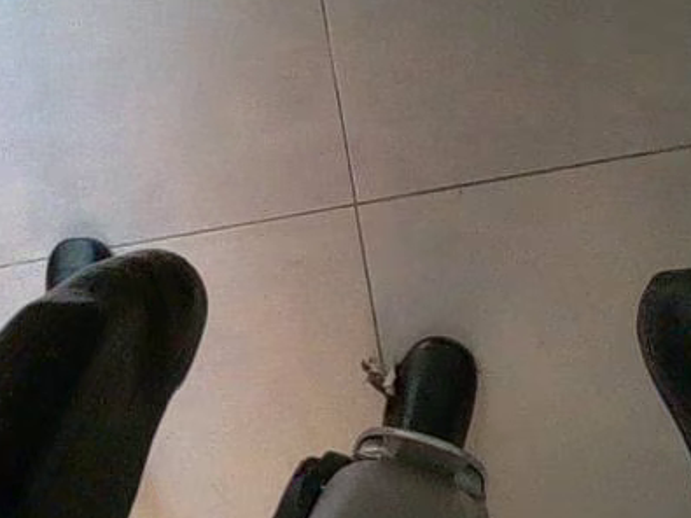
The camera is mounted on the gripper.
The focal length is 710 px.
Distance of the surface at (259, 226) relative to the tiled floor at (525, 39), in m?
0.289 m
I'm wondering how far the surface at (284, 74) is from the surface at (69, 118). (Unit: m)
0.211 m
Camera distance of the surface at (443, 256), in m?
0.634 m
